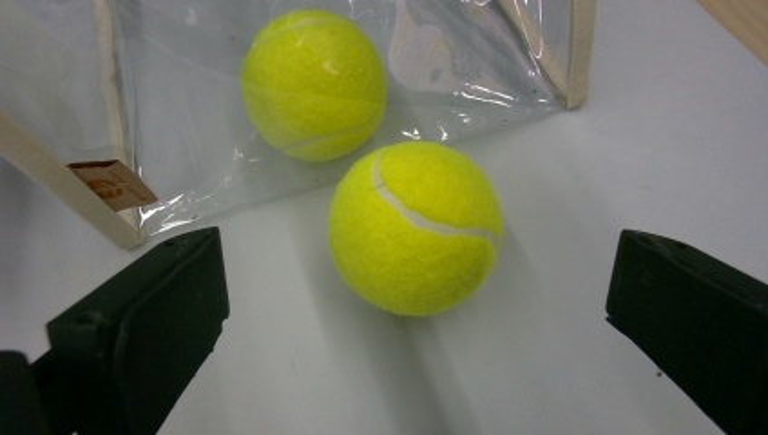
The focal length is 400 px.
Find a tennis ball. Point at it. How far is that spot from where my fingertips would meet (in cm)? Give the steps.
Where the fingertips would meet: at (414, 240), depth ≈ 11.2 cm
Tennis ball: at (413, 222), depth ≈ 12.4 cm
Forward = object depth - fingertip depth = 12.4 - 11.2 = 1.2 cm
Right of the fingertips ≈ 0.1 cm
Down from the fingertips ≈ -0.5 cm
Straight-line distance = √(forward² + right² + down²) = √(1.2² + 0.1² + (-0.5)²) = 1.3 cm
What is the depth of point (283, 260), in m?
0.187
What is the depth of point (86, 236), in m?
0.196
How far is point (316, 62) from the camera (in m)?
0.154
